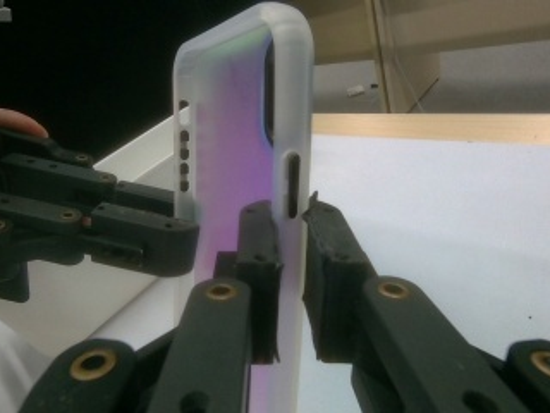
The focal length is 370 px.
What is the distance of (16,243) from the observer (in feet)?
0.401

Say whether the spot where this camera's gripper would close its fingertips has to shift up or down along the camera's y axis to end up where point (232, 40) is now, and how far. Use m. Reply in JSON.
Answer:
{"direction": "up", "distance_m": 0.059}

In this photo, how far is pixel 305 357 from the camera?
9.18 inches

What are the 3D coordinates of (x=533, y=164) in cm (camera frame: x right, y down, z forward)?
(20.7, -3.4, 31.1)

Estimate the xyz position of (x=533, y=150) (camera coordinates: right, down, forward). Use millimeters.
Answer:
(217, -47, 325)

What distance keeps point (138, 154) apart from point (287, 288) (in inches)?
13.14

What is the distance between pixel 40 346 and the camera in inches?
10.90

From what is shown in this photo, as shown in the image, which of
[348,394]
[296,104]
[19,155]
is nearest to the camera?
[296,104]

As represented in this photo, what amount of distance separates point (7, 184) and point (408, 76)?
1.897 m

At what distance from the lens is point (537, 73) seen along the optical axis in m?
1.782

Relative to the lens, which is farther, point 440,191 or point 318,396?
point 440,191

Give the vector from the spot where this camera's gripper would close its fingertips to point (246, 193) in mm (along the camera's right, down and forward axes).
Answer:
(-13, -11, 27)

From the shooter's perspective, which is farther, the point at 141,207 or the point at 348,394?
the point at 348,394

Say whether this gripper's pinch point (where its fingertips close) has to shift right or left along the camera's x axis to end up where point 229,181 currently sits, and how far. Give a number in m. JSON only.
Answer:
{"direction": "left", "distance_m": 0.020}

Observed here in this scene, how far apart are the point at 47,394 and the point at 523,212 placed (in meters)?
0.307

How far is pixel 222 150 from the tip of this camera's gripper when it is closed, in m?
0.042

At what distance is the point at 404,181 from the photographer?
1.131 feet

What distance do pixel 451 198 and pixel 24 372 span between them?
1.227 ft

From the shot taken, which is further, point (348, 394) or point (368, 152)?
point (368, 152)

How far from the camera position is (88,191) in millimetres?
159

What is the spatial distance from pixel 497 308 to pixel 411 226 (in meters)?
0.089

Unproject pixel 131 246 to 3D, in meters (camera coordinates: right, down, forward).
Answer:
(-0.052, 0.015, 0.133)

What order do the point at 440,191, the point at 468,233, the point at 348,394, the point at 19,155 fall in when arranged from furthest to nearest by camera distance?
the point at 440,191 → the point at 468,233 → the point at 348,394 → the point at 19,155

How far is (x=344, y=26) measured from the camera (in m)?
1.622

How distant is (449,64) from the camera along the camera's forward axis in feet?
7.092

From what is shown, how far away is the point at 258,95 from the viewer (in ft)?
0.391
